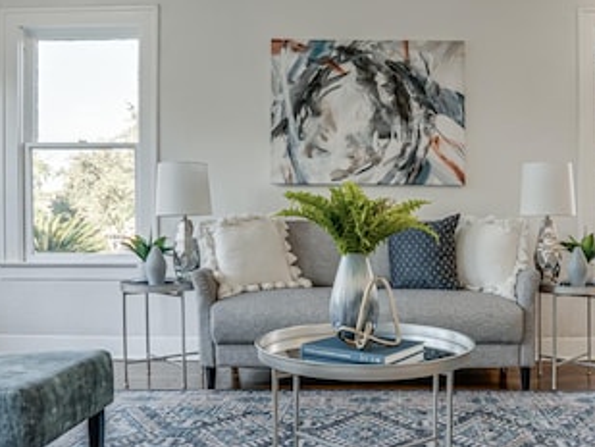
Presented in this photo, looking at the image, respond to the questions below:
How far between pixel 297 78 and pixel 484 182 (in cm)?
141

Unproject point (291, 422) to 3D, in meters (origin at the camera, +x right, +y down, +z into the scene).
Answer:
(-0.01, 0.88, 2.69)

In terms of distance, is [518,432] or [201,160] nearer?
[518,432]

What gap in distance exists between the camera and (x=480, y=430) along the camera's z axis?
8.12 feet

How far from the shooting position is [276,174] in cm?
399

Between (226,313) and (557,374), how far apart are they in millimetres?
1940

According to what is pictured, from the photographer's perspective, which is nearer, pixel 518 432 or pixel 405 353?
pixel 405 353

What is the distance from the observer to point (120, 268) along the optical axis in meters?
4.18

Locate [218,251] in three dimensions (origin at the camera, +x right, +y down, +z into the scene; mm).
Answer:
(-441, 162, 3595)

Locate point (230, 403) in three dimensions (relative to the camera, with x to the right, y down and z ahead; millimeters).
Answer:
(-312, 878, 3012)

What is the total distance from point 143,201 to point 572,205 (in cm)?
275

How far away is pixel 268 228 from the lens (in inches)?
145

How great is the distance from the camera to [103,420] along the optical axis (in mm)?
2397

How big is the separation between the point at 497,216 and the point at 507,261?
0.47 metres

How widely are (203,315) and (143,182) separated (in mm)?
1251

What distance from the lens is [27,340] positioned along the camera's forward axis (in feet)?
14.1

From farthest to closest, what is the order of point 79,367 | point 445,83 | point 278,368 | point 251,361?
point 445,83 > point 251,361 > point 79,367 > point 278,368

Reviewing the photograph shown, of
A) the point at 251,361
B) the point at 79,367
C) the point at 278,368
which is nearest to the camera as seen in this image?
the point at 278,368

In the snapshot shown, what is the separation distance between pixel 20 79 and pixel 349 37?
222cm

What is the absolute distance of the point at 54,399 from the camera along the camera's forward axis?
2031 mm

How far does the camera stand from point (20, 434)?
1.90m

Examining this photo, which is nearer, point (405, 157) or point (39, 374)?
point (39, 374)

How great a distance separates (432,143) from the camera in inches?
152
